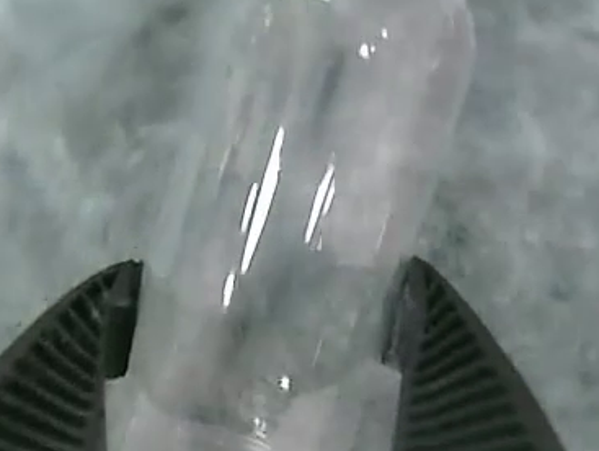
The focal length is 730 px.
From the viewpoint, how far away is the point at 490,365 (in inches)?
4.25

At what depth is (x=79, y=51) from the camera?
0.13m

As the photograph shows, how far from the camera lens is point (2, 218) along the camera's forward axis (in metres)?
0.14

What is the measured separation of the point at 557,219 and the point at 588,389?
0.03 m

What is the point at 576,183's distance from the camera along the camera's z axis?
0.431 feet

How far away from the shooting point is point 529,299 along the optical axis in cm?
13.5

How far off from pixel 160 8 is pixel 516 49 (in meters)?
0.06

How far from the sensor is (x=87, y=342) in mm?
111

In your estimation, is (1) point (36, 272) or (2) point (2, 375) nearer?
(2) point (2, 375)

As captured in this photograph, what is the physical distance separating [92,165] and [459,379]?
76mm

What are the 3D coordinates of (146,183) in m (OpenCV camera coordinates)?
(-0.028, -0.008, 0.133)

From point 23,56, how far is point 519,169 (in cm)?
9.3

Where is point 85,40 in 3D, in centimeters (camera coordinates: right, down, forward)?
(-4.0, -3.4, 13.3)

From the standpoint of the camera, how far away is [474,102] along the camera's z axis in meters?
0.13

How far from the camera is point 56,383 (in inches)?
4.03

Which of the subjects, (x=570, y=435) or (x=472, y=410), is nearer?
(x=472, y=410)

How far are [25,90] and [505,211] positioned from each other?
9.1cm

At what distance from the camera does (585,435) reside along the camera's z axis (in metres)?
0.14

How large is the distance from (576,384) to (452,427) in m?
0.05

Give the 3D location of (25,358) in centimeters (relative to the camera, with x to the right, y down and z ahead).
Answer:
(-3.9, 1.9, 10.5)

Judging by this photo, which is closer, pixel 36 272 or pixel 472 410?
pixel 472 410
